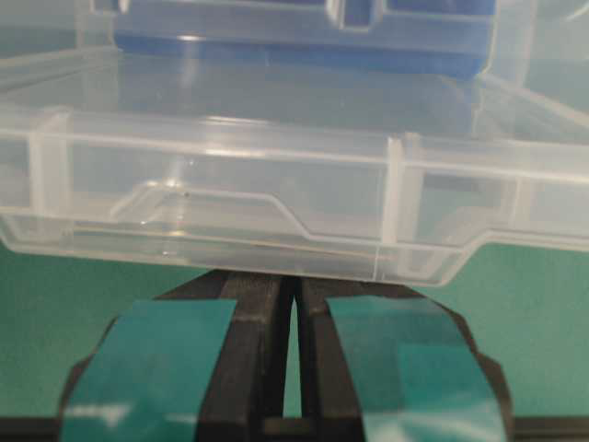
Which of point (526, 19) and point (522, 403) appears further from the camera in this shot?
point (522, 403)

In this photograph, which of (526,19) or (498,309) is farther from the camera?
(498,309)

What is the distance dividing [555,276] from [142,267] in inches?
7.89

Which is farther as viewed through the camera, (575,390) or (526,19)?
(575,390)

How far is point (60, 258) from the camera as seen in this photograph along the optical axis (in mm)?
296

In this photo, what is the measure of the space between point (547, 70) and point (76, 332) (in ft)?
0.85

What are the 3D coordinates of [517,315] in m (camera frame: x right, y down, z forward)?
(0.113, 0.048, 0.284)

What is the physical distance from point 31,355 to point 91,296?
5.2 cm

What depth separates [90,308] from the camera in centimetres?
30.2

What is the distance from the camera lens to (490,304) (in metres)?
0.28

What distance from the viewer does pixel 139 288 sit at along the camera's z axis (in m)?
0.30

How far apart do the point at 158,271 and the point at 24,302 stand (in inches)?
2.98

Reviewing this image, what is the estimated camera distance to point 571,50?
9.57 inches

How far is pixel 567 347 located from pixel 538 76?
13.3cm

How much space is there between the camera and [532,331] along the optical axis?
28.5 centimetres

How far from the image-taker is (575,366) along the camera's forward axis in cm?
28.8

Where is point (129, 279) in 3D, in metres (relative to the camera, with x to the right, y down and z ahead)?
(-0.078, 0.032, 0.296)

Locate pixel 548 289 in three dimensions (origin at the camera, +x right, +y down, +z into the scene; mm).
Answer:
(127, 35, 279)

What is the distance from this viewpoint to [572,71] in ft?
0.80

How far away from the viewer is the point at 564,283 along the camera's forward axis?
0.28 metres
